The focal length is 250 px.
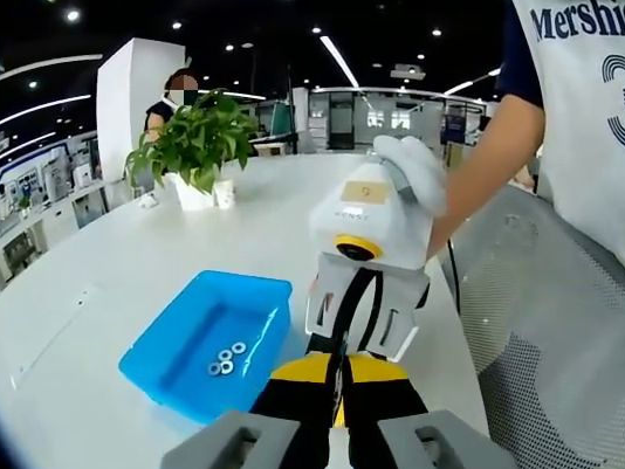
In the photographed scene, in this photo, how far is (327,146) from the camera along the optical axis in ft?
17.324

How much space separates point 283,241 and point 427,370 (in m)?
0.338

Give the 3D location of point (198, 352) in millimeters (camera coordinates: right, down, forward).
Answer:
(-127, 125, 225)

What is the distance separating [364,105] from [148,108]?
4255 millimetres

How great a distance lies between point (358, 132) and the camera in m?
5.058

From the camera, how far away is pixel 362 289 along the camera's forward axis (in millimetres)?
190

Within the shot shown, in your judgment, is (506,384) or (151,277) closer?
(506,384)

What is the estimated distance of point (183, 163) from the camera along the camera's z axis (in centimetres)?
54.3

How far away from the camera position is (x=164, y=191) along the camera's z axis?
102.1 cm

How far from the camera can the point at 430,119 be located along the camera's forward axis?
4678mm

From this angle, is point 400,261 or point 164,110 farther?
point 164,110

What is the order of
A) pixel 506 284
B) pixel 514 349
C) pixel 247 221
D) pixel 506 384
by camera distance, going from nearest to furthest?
pixel 506 384, pixel 514 349, pixel 506 284, pixel 247 221

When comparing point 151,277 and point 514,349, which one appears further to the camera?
point 151,277

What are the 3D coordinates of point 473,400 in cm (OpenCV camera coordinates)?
(14.0, 14.9, 14.8)

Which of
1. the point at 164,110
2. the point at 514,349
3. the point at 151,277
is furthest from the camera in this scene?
the point at 164,110

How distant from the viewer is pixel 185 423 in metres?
0.148

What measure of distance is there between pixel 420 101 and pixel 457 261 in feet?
18.513

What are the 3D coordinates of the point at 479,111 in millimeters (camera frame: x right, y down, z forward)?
(3852, -3005, 4351)

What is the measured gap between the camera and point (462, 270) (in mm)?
312

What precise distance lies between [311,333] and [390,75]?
5.741m

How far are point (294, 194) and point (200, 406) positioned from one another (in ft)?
2.173

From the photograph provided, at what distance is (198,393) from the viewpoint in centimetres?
17.8

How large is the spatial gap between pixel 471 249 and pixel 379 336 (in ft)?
0.822
